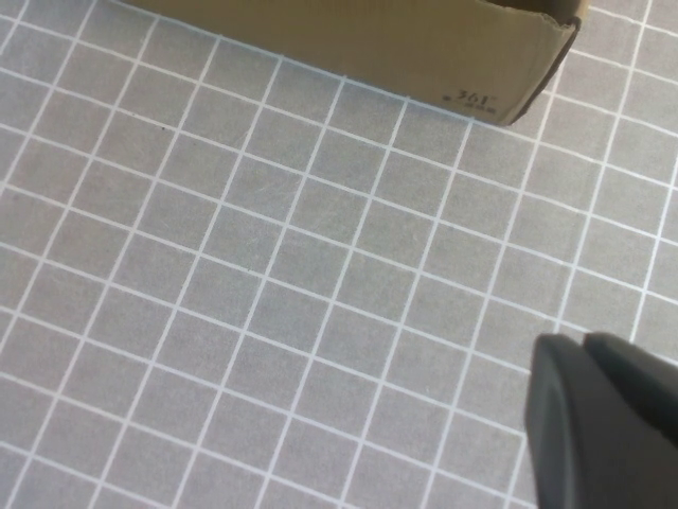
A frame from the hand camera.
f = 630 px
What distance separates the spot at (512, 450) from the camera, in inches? 16.1 in
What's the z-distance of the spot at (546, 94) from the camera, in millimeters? 467 mm
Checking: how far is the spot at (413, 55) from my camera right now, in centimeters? 40.9 cm
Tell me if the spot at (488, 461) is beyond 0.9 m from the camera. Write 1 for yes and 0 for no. 0
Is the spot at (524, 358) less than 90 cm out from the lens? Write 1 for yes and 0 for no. 1
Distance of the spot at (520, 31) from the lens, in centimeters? 35.0 cm
